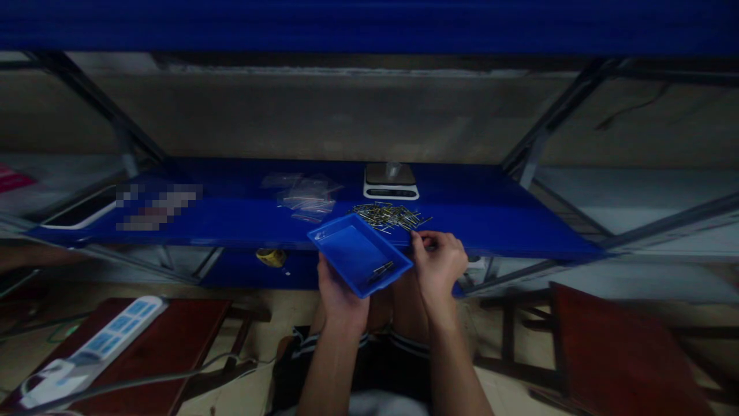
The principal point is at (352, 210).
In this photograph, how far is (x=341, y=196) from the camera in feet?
1.474

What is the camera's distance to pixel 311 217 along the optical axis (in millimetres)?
391

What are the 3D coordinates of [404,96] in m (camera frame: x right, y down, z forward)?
(0.166, -0.486, 0.594)

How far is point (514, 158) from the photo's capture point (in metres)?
0.564

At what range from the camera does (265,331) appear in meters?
0.762

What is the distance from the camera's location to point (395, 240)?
0.352 metres

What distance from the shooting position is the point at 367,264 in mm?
310

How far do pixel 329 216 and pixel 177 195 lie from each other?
378mm

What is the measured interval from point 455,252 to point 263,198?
2.126 feet

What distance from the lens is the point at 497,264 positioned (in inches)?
24.19

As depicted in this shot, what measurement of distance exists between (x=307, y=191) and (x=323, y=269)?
264 millimetres

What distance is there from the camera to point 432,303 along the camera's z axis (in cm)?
26.3

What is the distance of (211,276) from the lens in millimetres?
982

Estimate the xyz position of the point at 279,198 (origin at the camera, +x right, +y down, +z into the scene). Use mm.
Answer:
(-176, -34, 444)

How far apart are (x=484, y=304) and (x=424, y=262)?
89.0 cm

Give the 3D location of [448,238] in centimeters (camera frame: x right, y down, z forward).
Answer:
(15.9, 6.6, 30.8)

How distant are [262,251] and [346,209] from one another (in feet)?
1.815

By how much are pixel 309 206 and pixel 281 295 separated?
873mm
